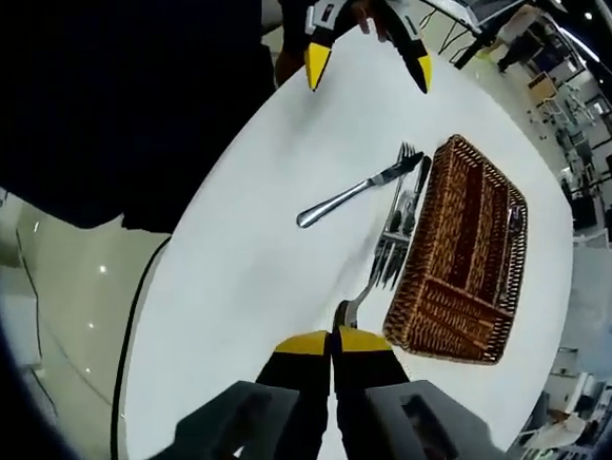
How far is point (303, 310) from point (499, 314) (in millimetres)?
339

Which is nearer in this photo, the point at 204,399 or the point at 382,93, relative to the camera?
the point at 204,399

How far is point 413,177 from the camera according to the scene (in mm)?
320

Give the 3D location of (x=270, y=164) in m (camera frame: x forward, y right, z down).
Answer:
(0.296, -0.050, -0.090)

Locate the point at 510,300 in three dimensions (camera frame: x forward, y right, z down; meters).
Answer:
(0.266, 0.374, 0.134)

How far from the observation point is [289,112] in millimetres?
315

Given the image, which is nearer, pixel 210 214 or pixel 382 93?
pixel 210 214

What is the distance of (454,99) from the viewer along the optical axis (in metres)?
0.385

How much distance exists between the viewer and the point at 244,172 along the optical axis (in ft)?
0.950

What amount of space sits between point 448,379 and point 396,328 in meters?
0.196

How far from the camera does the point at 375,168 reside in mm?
314

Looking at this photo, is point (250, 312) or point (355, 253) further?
point (355, 253)

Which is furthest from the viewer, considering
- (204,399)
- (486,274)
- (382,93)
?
(382,93)

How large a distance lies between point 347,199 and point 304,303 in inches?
5.84

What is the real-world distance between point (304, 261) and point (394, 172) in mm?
186

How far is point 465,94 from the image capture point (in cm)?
40.1

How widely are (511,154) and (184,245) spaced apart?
2.514ft

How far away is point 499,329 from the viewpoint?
26.0 cm

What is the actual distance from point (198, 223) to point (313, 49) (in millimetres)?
244

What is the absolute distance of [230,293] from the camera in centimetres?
26.0

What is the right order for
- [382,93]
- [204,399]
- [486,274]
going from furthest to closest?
[382,93] > [486,274] > [204,399]

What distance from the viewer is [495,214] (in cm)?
31.6

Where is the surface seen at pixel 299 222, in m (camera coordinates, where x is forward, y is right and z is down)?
(0.285, -0.008, -0.010)
